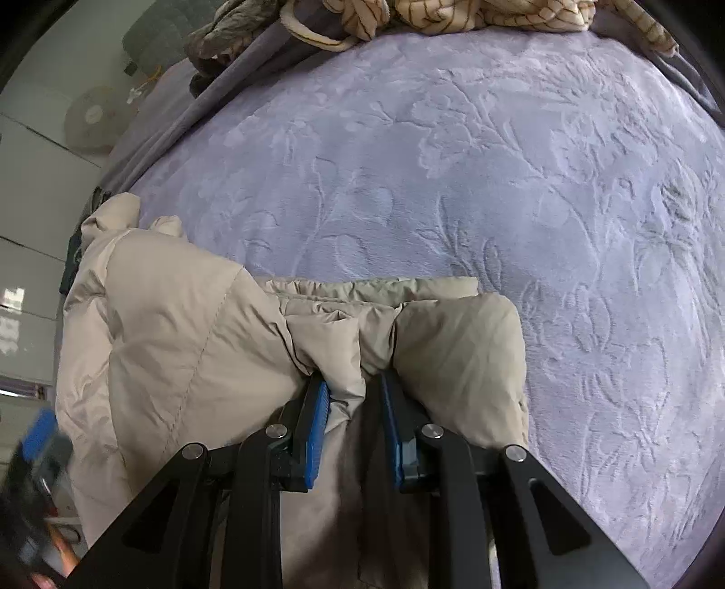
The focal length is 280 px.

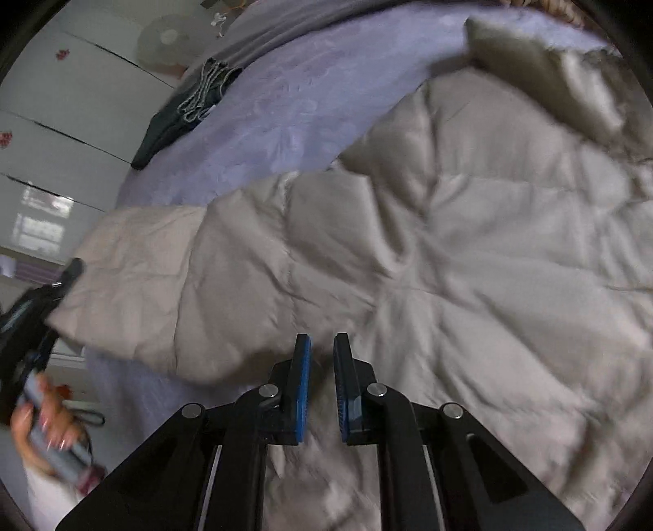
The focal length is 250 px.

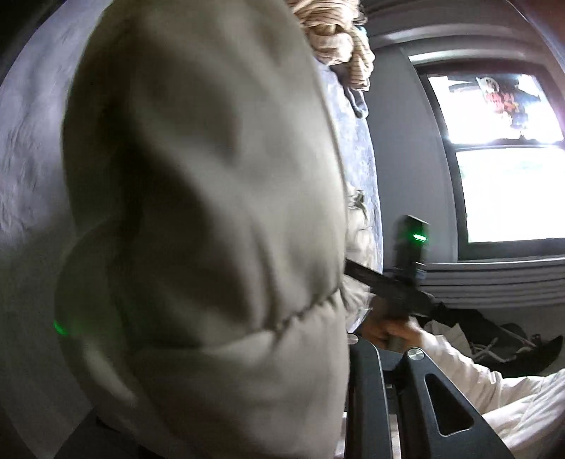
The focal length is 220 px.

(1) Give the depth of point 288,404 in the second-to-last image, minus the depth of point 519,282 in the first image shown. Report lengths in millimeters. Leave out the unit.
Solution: -38
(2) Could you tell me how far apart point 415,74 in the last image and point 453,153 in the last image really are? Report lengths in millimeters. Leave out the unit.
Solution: 597
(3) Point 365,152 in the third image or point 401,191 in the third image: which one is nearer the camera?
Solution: point 365,152 in the third image
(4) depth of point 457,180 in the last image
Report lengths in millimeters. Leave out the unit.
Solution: 960
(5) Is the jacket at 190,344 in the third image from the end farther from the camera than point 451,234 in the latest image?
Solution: No.
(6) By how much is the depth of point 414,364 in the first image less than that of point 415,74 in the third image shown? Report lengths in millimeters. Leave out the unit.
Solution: 831
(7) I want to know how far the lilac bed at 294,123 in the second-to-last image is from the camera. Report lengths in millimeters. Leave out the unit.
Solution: 230
